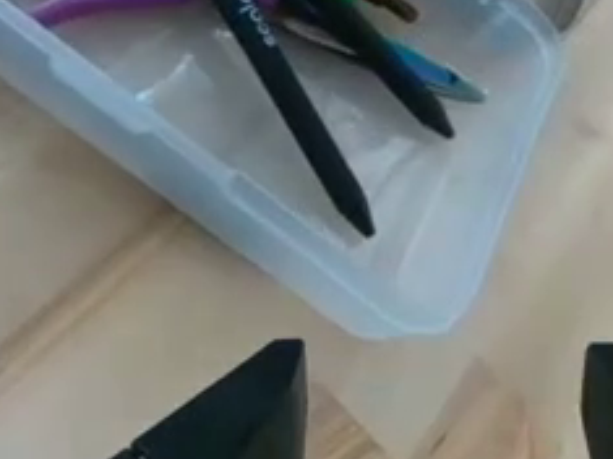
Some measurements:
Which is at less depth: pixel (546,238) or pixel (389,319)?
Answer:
pixel (389,319)
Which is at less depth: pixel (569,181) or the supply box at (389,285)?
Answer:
the supply box at (389,285)
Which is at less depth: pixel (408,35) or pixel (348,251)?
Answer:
pixel (348,251)
